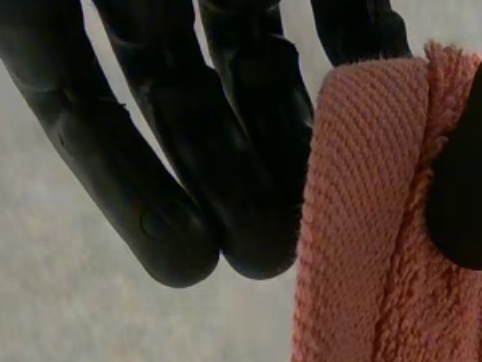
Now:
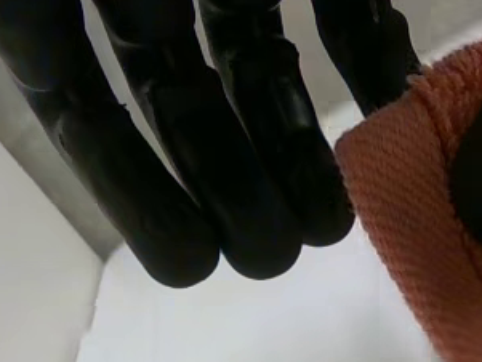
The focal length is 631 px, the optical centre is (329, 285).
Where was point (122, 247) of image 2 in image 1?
out of view
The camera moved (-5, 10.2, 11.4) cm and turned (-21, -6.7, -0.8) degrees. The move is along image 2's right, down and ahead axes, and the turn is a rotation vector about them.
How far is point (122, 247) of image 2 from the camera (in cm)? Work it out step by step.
Same point in image 1: out of view, so can't triangulate
Estimated depth ≈ 64.3 cm
